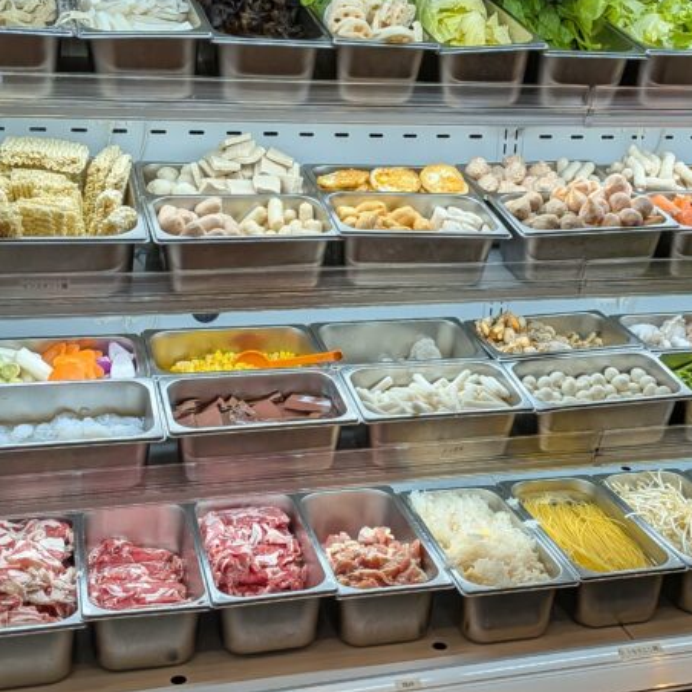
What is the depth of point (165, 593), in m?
1.425
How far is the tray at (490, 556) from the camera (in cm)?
156.1
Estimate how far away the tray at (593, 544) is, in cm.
179.0
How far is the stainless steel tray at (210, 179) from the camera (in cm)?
173.6
